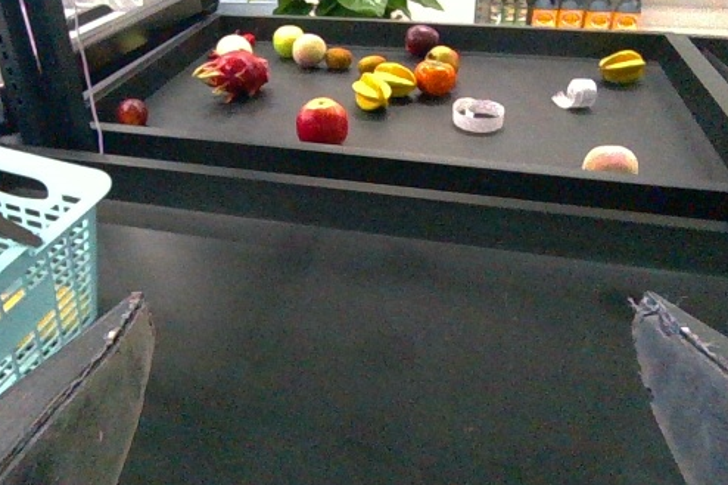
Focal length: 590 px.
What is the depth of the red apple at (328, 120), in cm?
106.4
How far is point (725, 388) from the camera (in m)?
0.078
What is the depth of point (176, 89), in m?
1.343
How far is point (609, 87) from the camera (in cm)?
129.0
